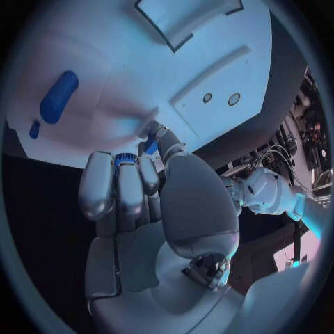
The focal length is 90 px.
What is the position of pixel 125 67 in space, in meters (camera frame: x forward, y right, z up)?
(0.062, -0.036, 0.072)

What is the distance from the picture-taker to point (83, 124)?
91mm

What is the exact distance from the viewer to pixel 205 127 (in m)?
0.159

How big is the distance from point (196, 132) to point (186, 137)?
21 millimetres

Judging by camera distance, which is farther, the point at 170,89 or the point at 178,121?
the point at 178,121

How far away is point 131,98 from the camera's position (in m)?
0.091

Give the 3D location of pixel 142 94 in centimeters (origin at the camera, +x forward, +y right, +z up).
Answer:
(9.2, -2.5, 6.5)

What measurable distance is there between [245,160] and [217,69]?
155.4 cm

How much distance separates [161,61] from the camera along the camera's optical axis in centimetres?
6.6

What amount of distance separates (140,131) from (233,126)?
19.9 cm

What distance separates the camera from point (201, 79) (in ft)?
0.273

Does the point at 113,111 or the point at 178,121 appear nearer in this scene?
the point at 113,111

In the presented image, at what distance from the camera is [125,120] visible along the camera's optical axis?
0.375ft

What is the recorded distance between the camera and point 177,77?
0.272ft

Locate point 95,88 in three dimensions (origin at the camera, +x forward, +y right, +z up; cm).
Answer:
(6.6, -6.9, 6.3)

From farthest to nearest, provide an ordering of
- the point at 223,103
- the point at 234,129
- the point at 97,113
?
1. the point at 234,129
2. the point at 223,103
3. the point at 97,113

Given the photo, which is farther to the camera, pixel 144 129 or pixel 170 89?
pixel 144 129

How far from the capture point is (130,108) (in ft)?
0.333

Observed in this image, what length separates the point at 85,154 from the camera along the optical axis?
0.145 m

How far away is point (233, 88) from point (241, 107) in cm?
5.6

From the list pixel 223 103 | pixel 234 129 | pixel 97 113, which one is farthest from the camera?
pixel 234 129

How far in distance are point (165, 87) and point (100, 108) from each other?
77mm

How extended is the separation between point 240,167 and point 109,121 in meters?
1.580
